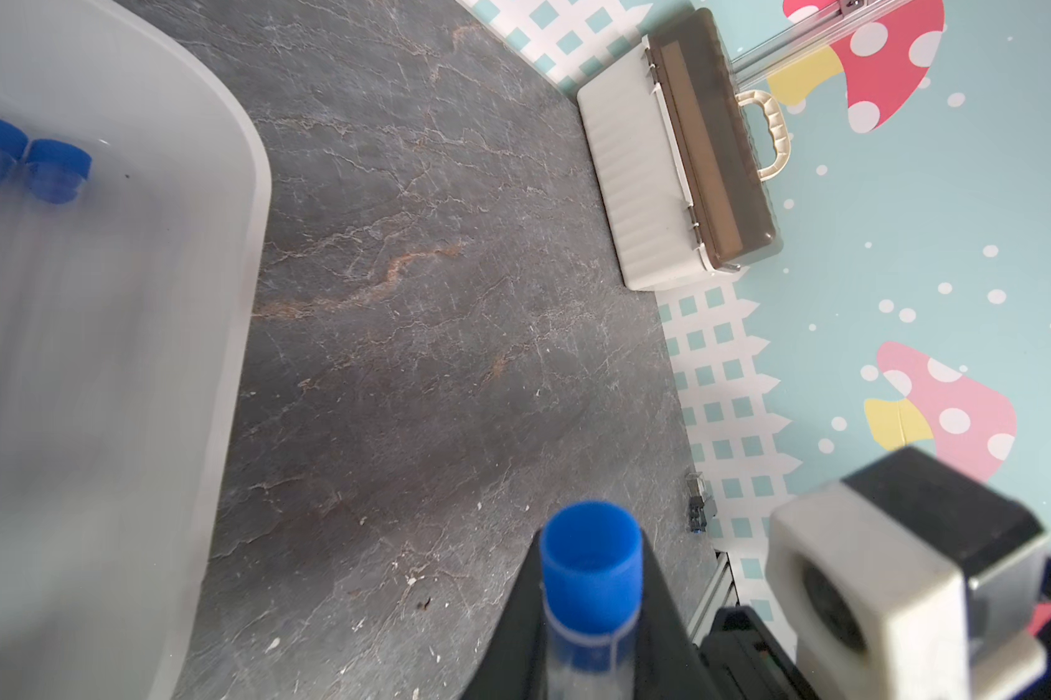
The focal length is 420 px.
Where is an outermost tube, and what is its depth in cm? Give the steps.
Location: (589, 546)
Opposite edges: (542, 568), (642, 567)
Size in the image = sqrt((642 - 542)^2 + (568 - 567)^2) = 100 px
Physical size: about 1.6 cm
Depth = focal length * physical size / size in the image = 420 * 1.6 / 100 = 6.7 cm
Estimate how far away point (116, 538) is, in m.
0.16
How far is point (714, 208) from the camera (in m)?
0.56
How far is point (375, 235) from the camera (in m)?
0.29
